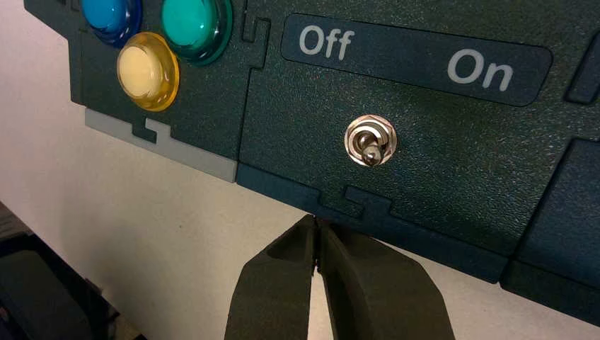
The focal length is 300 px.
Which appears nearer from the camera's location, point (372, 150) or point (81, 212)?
point (372, 150)

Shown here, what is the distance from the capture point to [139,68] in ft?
0.404

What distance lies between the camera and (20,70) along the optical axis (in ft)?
1.089

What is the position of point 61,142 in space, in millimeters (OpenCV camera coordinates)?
(-259, -32, 327)

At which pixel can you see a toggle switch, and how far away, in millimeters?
(369, 141), 97 millimeters

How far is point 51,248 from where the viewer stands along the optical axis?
387 mm

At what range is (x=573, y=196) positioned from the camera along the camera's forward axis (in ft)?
0.259

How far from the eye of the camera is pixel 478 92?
0.273 ft

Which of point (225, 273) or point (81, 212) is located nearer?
point (225, 273)

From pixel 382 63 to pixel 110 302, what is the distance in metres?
0.407

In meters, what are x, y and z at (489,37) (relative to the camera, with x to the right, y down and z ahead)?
(0.051, -0.036, 0.080)

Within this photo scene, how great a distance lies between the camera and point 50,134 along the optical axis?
333 millimetres

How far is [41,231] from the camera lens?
389 mm

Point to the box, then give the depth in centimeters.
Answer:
(439, 163), 9.1 centimeters

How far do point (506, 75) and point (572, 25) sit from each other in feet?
0.053

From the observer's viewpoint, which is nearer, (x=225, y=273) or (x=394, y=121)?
(x=394, y=121)

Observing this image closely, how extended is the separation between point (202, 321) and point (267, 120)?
0.252 m

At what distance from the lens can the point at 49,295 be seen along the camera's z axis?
0.218m

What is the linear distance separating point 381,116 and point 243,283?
0.210ft
